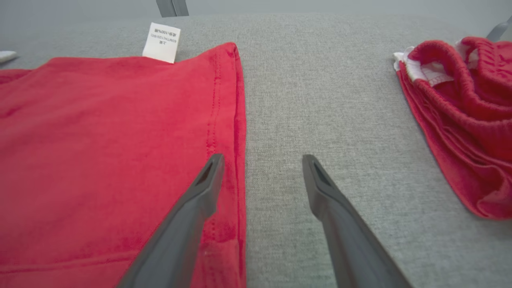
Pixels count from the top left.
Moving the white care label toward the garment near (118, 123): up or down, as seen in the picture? down
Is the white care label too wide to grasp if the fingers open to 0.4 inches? yes
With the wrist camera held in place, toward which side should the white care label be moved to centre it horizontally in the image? right
